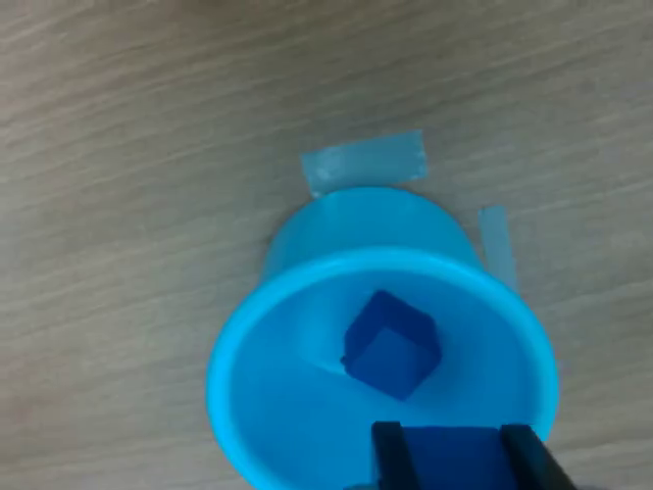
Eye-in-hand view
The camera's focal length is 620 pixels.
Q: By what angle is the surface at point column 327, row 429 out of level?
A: 89°
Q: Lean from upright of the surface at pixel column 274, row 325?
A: 16°
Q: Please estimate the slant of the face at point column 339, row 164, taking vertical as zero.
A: 89°
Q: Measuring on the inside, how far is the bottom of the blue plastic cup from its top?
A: 6.9 centimetres
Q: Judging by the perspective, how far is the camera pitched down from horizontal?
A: 64°
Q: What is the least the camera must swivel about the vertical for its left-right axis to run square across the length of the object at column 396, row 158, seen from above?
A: 76°
